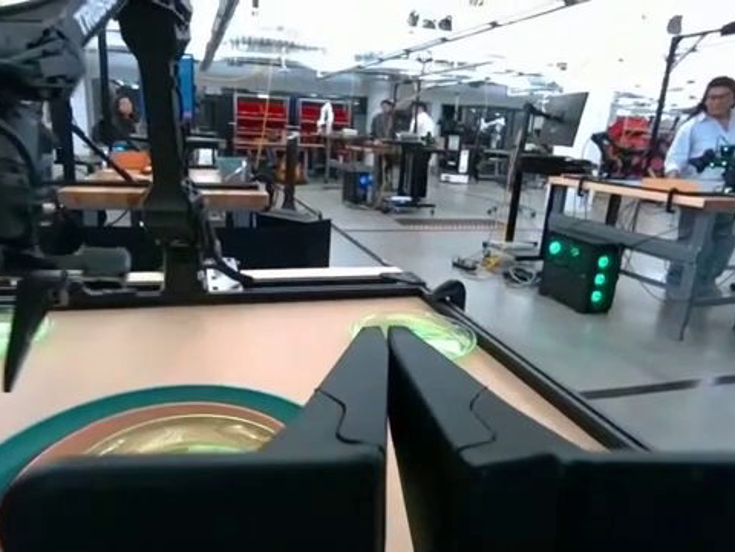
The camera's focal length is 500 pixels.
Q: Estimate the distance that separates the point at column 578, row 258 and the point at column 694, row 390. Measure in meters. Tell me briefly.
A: About 1.26 m.
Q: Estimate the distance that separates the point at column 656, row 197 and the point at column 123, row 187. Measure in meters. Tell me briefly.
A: About 2.85 m.
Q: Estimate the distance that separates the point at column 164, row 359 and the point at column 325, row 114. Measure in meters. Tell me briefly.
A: About 5.27 m.
